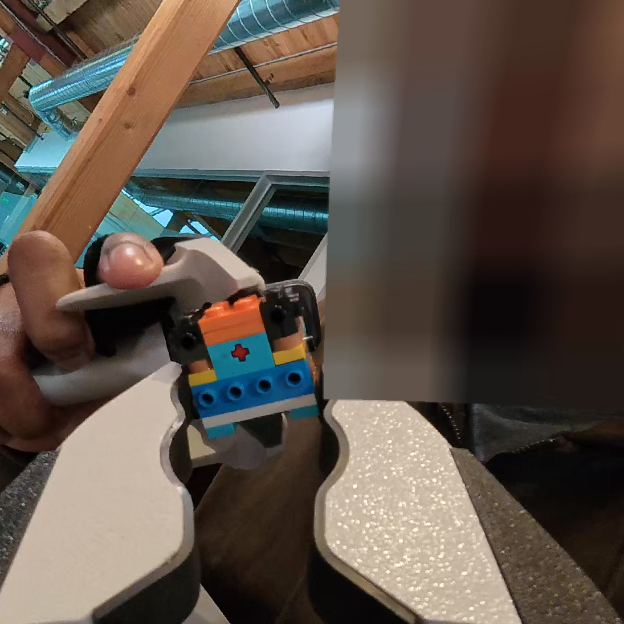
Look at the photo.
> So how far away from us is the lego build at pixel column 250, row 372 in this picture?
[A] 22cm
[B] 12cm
[B] 12cm
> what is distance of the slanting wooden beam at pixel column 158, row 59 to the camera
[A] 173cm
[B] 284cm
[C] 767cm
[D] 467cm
[A] 173cm
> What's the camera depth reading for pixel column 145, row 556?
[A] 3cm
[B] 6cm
[B] 6cm
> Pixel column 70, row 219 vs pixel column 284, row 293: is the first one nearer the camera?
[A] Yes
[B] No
[B] No
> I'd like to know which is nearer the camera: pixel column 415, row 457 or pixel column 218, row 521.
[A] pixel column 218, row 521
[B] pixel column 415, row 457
[B] pixel column 415, row 457
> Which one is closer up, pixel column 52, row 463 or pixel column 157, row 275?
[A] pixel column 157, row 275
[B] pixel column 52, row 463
[B] pixel column 52, row 463
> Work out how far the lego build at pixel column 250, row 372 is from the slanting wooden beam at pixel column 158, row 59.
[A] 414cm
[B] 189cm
[B] 189cm
